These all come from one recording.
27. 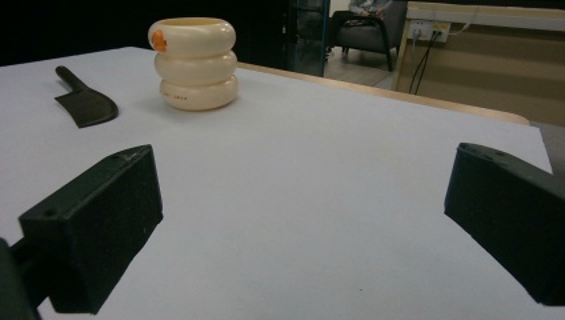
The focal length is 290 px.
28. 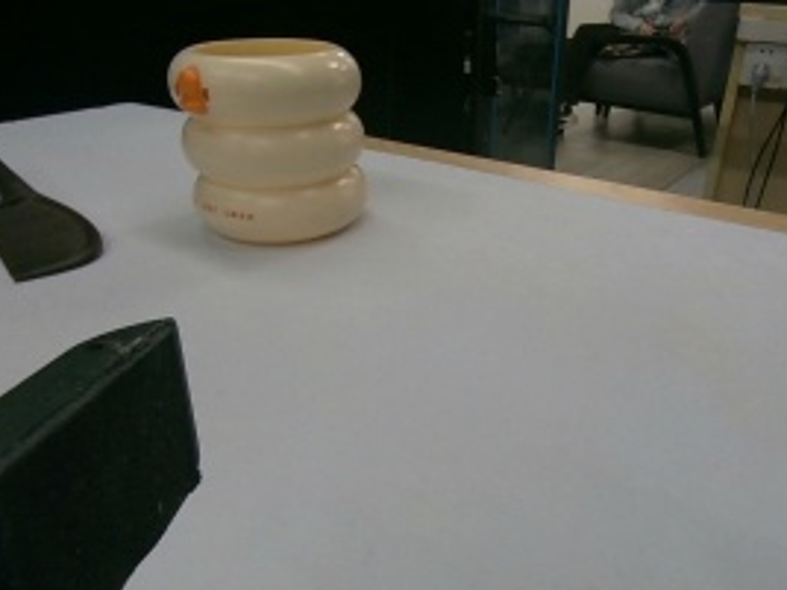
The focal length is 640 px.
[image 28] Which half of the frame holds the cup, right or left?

Left

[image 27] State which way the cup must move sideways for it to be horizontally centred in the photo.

Right

